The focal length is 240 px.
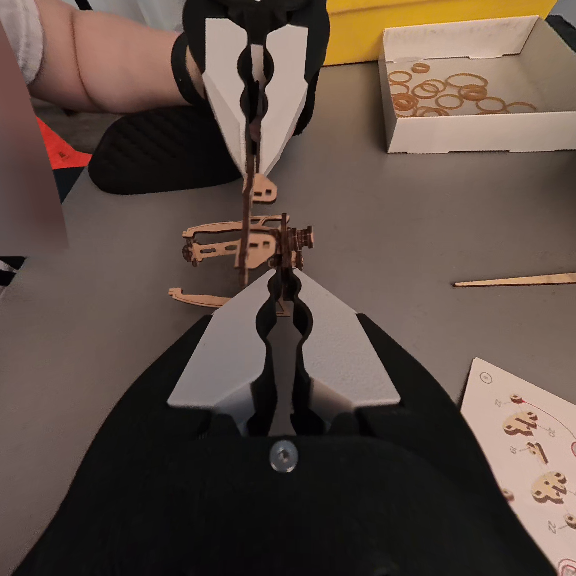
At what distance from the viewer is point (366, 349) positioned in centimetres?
7.9

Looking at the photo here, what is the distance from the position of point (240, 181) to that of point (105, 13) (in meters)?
0.23

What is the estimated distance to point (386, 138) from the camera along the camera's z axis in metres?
0.26

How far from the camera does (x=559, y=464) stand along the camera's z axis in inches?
4.85

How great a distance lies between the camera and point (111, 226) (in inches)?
9.20

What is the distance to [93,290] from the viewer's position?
202 millimetres

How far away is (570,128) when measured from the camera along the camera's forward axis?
0.674 ft

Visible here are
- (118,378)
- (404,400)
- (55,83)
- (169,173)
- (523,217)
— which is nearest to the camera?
(404,400)

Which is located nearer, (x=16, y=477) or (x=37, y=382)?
(x=16, y=477)

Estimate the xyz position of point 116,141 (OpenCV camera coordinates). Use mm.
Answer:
(-188, -161, 266)

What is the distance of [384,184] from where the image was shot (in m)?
0.23

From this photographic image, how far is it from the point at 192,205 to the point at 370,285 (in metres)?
0.18

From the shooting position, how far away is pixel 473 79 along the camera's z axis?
0.932 feet

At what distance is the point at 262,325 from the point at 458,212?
20.3 centimetres

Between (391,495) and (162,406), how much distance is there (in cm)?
5.6

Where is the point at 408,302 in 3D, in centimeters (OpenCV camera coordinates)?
(8.6, 1.0, 17.3)

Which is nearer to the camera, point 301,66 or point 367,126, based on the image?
point 301,66

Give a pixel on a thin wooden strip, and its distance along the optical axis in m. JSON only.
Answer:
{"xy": [249, 218], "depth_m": 0.115}

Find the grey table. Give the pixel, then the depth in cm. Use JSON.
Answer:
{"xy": [405, 233], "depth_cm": 19.9}
